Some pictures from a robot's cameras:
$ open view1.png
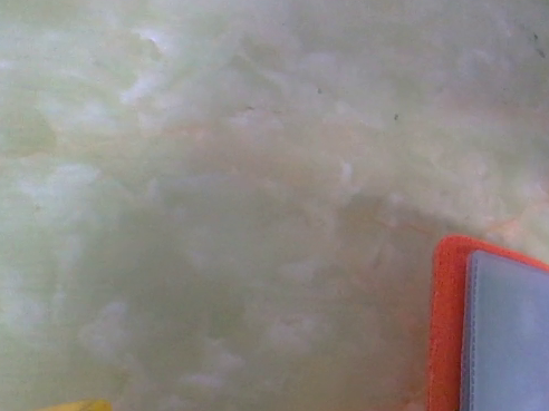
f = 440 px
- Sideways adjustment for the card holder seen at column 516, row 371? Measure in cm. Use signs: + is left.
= -5
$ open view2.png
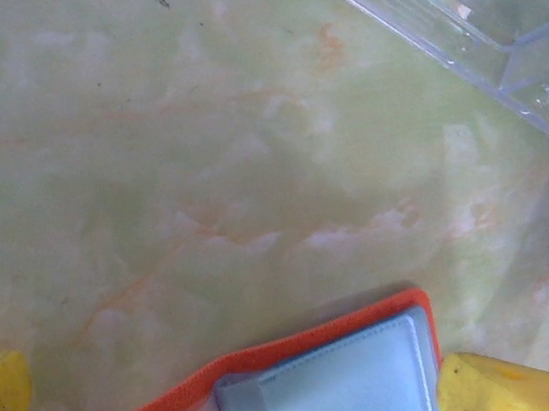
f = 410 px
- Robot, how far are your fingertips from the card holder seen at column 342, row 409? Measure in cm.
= 5
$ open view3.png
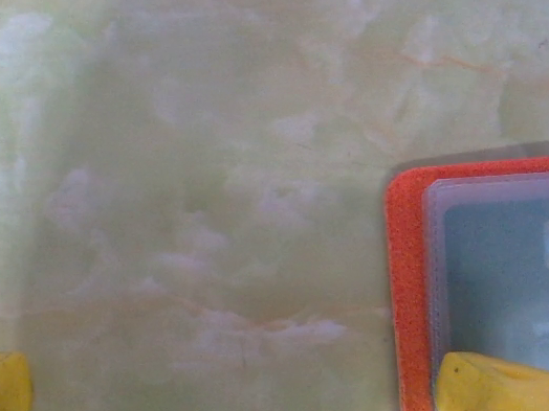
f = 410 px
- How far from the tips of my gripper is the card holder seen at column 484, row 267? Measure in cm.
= 6
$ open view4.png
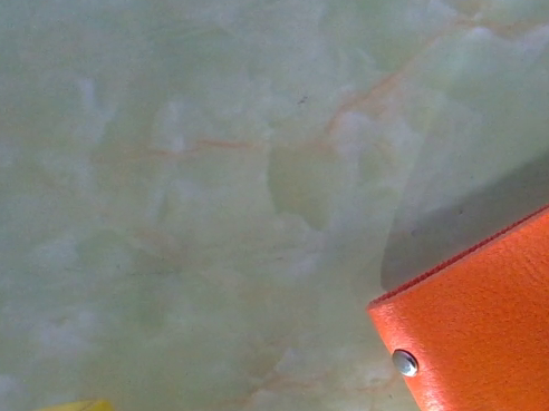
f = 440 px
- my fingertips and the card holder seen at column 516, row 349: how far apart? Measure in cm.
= 4
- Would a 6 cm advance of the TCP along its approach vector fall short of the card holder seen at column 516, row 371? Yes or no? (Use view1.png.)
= No.
